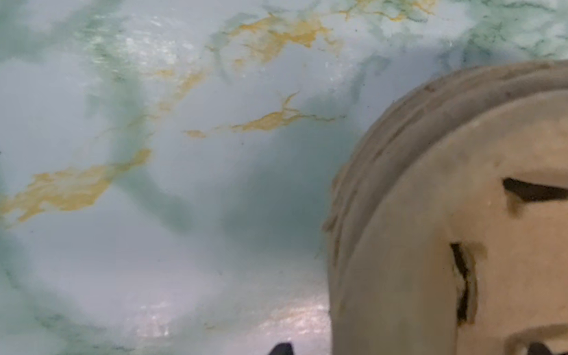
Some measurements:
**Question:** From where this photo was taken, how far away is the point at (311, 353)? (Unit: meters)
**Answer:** 0.156 meters

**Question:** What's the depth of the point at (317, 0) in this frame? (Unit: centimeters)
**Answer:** 13.2 centimeters

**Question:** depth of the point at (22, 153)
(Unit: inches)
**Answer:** 5.6 inches

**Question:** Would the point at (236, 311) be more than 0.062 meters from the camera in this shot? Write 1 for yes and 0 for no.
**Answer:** 1

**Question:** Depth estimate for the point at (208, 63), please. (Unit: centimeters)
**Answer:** 13.6 centimeters

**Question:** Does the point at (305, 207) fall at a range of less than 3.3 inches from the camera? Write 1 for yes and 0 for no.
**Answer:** 0

